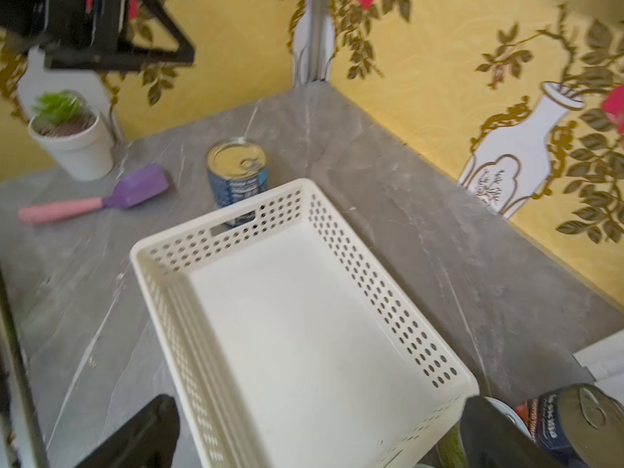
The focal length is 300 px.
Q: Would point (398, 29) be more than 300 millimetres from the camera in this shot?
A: yep
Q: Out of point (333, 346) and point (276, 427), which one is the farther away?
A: point (333, 346)
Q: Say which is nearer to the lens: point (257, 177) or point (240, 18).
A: point (257, 177)
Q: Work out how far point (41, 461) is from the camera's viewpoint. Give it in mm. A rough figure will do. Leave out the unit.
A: 298
